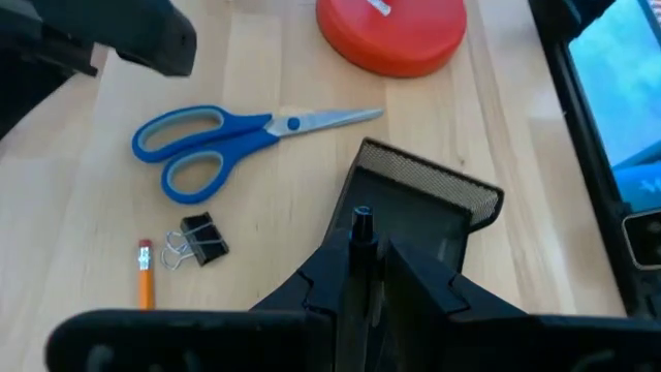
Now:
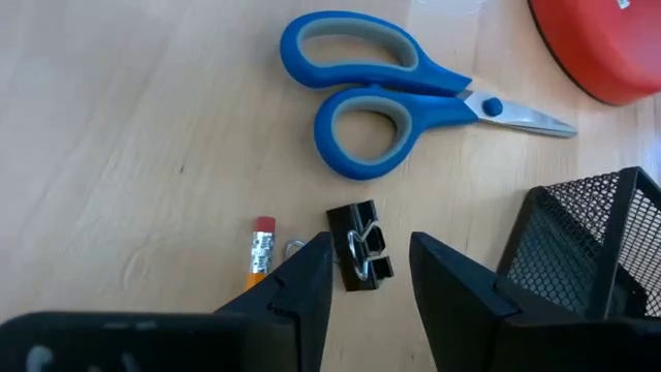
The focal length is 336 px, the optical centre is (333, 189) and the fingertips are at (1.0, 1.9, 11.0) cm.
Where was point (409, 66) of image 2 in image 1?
[219, 125]
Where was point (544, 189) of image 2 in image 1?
[356, 161]
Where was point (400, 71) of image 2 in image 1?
[211, 131]
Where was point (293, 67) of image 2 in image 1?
[141, 157]
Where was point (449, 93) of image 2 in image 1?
[255, 128]
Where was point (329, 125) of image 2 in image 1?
[166, 181]
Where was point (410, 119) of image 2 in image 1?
[221, 157]
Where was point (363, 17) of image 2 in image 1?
[182, 110]
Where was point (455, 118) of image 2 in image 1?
[263, 142]
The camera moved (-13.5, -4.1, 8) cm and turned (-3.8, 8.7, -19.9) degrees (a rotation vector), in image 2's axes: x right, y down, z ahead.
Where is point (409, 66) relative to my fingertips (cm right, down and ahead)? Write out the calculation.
Same point in image 1: (219, 125)
Lens distortion: small
Corrected for the turn = (219, 125) rotated by (3.8, -8.7, 19.9) degrees = (193, 50)
Parallax in x = 193 - 409 = -216 px
Pixels from centre = 193 - 333 = -140 px
Depth = (focal length · move right - pixels from centre · move ahead) / parallax = (336 · (-13.5) - (-140) · 8) / (-216) = (-4536 - (-1120)) / (-216) = -3416 / (-216) = 15.8 cm
Right of the camera = (x - centre x) · depth / focal length = (409 - 333) · 15.8 / 336 = 3.6 cm
Down from the camera = (y - centre y) · depth / focal length = (66 - 189) · 15.8 / 336 = -5.8 cm
Offset = (right, down, depth) - fingertips = (3.6, -5.8, 15.8) - (1.0, 1.9, 11.0) = (2.6, -7.7, 4.8) cm
If I closed now, would that point be between the fingertips? no
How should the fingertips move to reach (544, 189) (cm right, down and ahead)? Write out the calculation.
Same point in image 1: (356, 161)
Lens distortion: small
Corrected for the turn = (356, 161) rotated by (3.8, -8.7, 19.9) degrees = (318, 140)
Parallax in x = 318 - 544 = -226 px
Pixels from centre = 318 - 333 = -15 px
Depth = (focal length · move right - pixels from centre · move ahead) / parallax = (336 · (-13.5) - (-15) · 8) / (-226) = (-4536 - (-120)) / (-226) = -4416 / (-226) = 19.5 cm
Right of the camera ≈ 12.4 cm
Down from the camera ≈ 0.0 cm
Offset = (right, down, depth) - fingertips = (12.4, 0.0, 19.5) - (1.0, 1.9, 11.0) = (11.4, -1.9, 8.5) cm
If I closed now, would that point be between the fingertips? no
